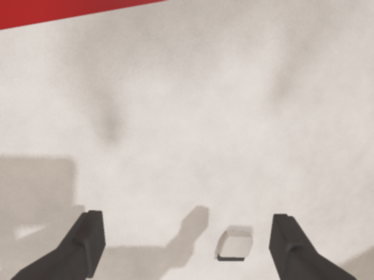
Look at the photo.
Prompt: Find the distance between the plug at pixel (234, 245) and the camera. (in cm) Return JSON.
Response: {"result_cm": 22.9}

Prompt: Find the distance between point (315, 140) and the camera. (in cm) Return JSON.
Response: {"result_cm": 21.9}

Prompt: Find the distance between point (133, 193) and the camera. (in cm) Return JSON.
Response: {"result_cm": 19.9}

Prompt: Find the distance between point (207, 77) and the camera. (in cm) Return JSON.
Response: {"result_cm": 18.0}

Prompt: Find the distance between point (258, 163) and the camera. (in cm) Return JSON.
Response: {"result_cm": 21.5}

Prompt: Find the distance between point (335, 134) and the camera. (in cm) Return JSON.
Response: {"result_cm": 22.1}

